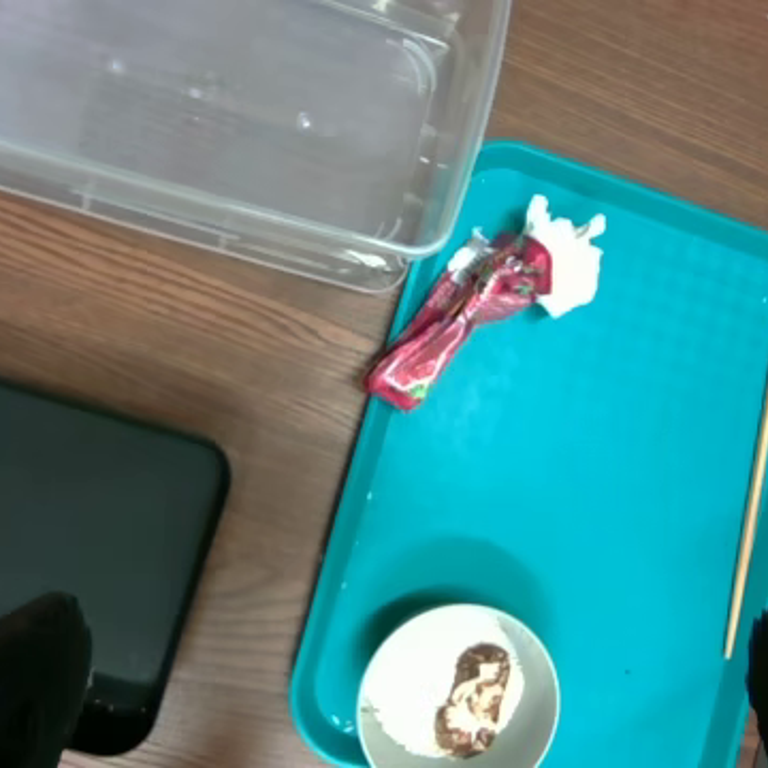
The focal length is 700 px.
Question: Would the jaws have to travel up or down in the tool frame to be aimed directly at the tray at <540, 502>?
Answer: It's down.

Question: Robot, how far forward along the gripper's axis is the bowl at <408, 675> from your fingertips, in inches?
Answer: Roughly 9.3 inches.

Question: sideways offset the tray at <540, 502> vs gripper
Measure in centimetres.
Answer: 8.0 centimetres right.

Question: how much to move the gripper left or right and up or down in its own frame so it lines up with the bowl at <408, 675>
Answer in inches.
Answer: It's 0.3 inches left and 10.9 inches down.

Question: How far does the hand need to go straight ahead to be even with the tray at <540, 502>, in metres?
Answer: Estimated 0.312 metres.

